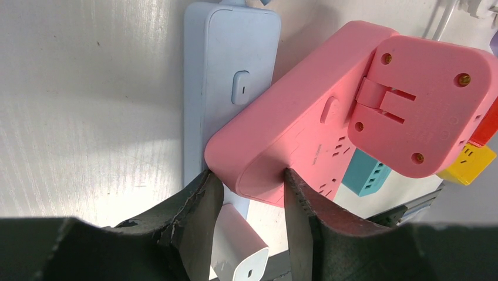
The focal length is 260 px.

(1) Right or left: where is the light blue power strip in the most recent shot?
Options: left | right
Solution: right
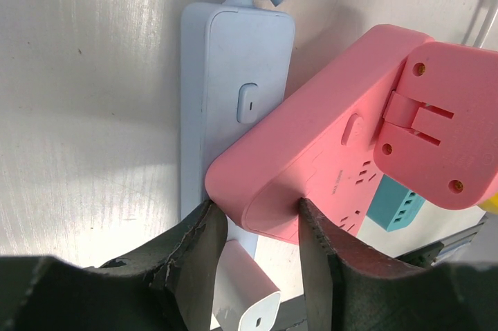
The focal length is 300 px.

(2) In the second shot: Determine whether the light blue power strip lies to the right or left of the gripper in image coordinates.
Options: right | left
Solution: right
